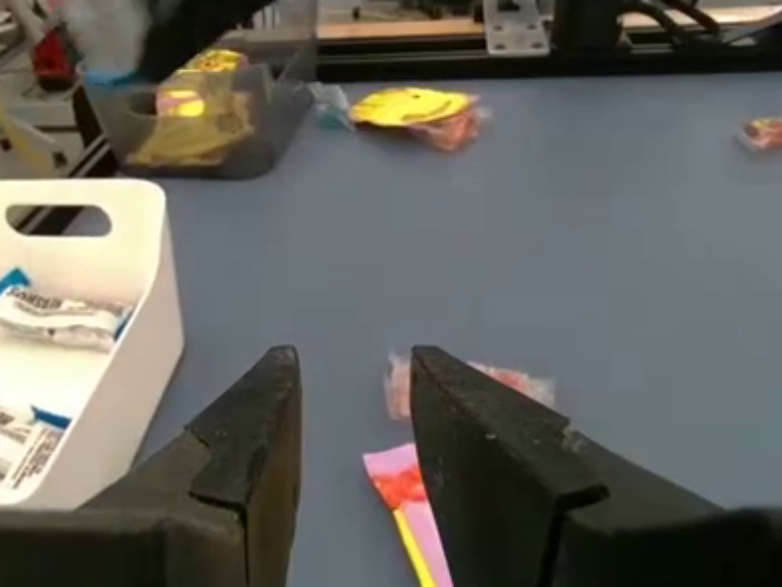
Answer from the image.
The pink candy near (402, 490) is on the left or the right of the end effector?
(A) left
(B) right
B
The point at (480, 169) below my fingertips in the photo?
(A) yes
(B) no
B
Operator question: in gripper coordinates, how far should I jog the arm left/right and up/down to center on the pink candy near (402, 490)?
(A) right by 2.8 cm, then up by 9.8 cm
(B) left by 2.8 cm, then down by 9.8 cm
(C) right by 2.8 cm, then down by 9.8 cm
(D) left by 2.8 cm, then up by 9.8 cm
C
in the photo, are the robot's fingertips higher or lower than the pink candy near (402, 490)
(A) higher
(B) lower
A
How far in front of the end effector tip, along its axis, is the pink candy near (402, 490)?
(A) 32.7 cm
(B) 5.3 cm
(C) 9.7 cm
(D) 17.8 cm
C
